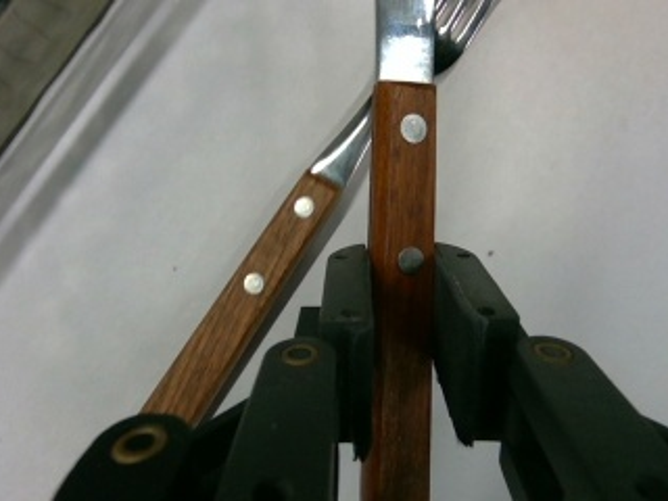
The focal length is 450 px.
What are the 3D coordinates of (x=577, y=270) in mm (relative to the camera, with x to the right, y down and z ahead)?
(78, 6, 141)

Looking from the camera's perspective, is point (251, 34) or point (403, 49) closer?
point (403, 49)

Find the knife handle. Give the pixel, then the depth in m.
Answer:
(401, 209), 0.082 m

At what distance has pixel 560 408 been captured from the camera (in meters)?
0.048

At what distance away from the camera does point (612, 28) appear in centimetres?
14.6

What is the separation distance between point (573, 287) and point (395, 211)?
90 millimetres

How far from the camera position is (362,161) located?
144 millimetres

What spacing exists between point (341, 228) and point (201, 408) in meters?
0.066

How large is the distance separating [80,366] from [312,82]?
0.384 feet

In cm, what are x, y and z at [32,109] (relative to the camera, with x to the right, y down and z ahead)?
(-9.7, -4.5, 14.9)

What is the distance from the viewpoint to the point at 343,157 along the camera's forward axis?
0.474ft

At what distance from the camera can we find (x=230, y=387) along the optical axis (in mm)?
134

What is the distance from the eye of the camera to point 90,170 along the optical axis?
5.92 inches

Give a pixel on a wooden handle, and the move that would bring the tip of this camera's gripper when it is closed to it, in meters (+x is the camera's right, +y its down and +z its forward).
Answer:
(253,282), offset (-0.040, 0.003, 0.023)

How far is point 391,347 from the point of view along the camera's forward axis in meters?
0.081

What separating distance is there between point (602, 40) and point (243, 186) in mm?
129

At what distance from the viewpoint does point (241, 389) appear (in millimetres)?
139

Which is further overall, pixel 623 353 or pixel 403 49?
pixel 623 353
